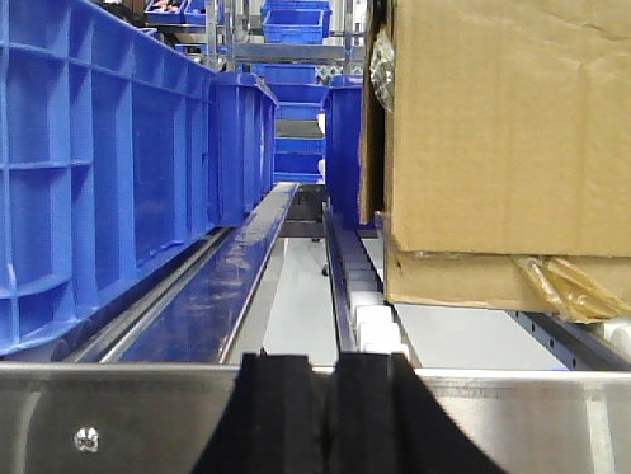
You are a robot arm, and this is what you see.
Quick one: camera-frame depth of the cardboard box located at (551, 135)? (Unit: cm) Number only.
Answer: 36.5
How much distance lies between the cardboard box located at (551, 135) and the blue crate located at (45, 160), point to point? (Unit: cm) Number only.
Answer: 27.3
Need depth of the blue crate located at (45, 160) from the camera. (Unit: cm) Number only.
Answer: 29.1
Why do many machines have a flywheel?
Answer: A flywheel stores energy as it spins, which helps keep the machine's speed steady.
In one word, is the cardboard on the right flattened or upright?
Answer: Upright
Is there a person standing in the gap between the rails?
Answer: No, nobody is there.
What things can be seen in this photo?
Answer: Blue plastic bins, brown cardboard with tape, metal rails with white rollers, a shiny metal bar and dark gripper fingers are in view.
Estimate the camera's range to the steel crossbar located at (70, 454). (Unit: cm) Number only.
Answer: 23.1
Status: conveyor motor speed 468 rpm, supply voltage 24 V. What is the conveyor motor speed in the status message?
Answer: 468 rpm
